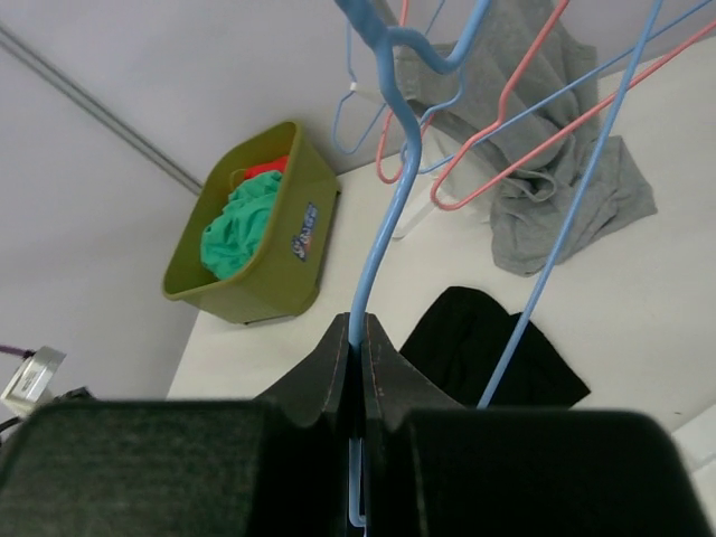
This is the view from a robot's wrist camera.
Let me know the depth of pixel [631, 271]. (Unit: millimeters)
Depth: 504 mm.
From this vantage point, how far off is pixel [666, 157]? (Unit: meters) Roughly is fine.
Somewhere near 0.55 m.
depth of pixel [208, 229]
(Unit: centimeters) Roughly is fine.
The depth is 89 cm.
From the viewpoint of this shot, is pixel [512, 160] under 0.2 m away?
nope
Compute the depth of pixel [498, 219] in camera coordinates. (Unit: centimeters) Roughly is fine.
Close to 62 cm.
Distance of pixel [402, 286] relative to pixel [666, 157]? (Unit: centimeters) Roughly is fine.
Roughly 39 cm.
